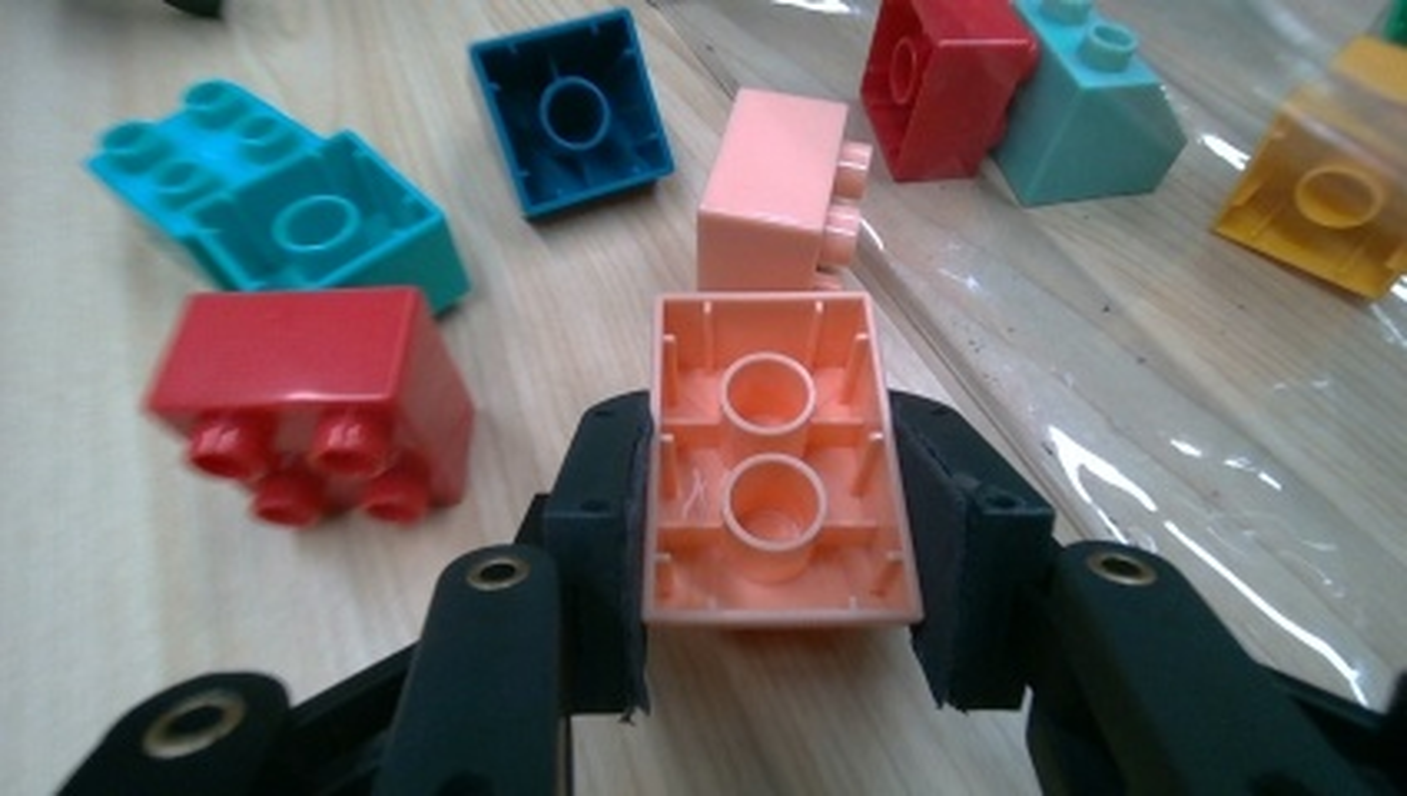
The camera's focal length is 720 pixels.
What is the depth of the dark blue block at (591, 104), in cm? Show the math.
Real size ≈ 3.0 cm
Edges: (499, 132), (649, 88)
Apparent size = √((649 - 499)² + (132 - 88)²) = 156 px
Distance = focal length × real size / apparent size = 720 × 3.0 / 156 = 13.8 cm
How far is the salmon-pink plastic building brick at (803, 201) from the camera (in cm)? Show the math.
Real size ≈ 2.4 cm
Edges: (708, 187), (856, 209)
Apparent size = √((856 - 708)² + (209 - 187)²) = 150 px
Distance = focal length × real size / apparent size = 720 × 2.4 / 150 = 11.5 cm
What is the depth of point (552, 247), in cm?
14.6
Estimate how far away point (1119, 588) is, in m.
0.062
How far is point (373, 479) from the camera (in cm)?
10.3
